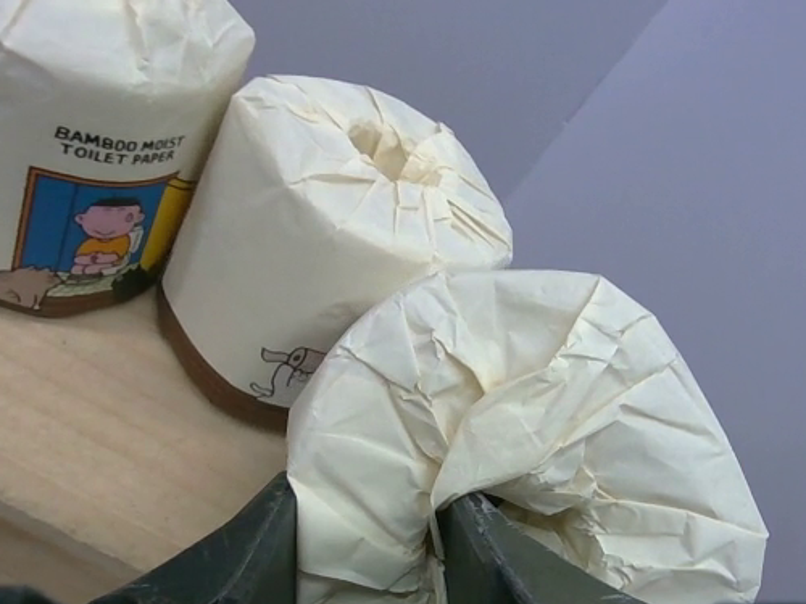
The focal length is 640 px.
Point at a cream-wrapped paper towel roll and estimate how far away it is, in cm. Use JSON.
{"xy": [337, 197], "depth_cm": 20.6}
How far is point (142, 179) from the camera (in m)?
0.215
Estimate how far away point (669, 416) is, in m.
0.132
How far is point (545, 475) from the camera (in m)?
0.123
